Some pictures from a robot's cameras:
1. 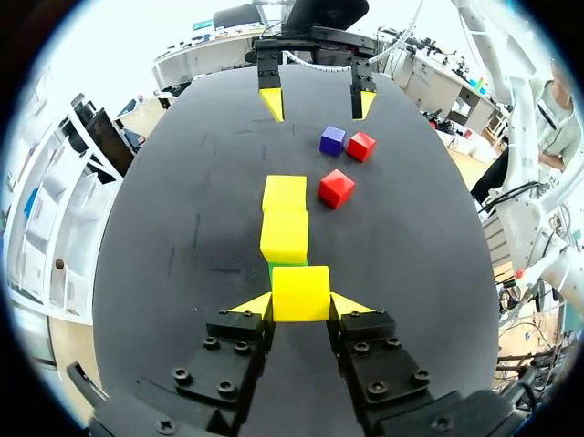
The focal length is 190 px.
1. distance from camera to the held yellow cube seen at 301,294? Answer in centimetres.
That's 9.9 cm.
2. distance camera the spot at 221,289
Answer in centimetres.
19.0 cm from the camera.
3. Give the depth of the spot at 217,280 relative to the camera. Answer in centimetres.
About 19.4 cm.
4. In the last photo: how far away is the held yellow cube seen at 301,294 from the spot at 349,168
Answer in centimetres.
My estimate is 21.8 cm.
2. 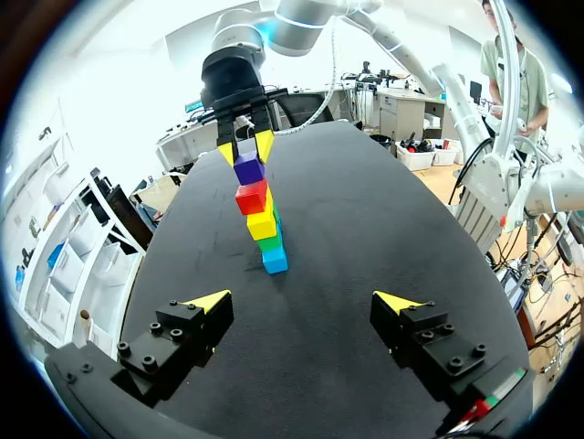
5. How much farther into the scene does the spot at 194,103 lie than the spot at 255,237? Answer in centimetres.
Something like 224.1 cm.
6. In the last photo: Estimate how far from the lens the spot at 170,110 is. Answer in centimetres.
That's 239.3 cm.
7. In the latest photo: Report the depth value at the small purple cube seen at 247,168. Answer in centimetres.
Roughly 22.1 cm from the viewpoint.
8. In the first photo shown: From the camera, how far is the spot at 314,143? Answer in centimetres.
It's 29.0 cm away.
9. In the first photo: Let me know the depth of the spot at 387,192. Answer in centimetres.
I'd estimate 25.3 cm.
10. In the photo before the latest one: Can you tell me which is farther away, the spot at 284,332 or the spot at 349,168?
The spot at 349,168 is further away.
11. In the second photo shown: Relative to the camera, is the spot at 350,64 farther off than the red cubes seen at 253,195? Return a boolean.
true
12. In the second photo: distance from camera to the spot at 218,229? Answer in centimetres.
I'd estimate 37.4 cm.
